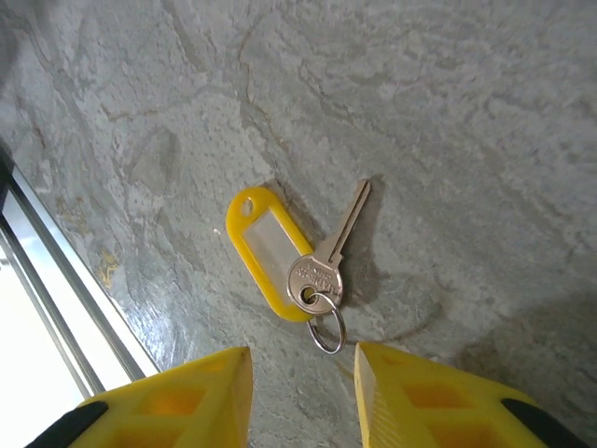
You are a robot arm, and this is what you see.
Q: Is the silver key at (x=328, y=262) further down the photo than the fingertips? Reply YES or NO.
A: NO.
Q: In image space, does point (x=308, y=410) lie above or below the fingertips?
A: In the photo, point (x=308, y=410) is below the fingertips.
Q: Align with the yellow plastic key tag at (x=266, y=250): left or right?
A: Easy: left.
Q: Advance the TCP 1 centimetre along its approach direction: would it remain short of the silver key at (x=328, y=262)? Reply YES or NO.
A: YES
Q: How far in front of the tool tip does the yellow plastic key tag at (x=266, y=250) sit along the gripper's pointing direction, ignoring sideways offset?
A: Still 3.7 centimetres.
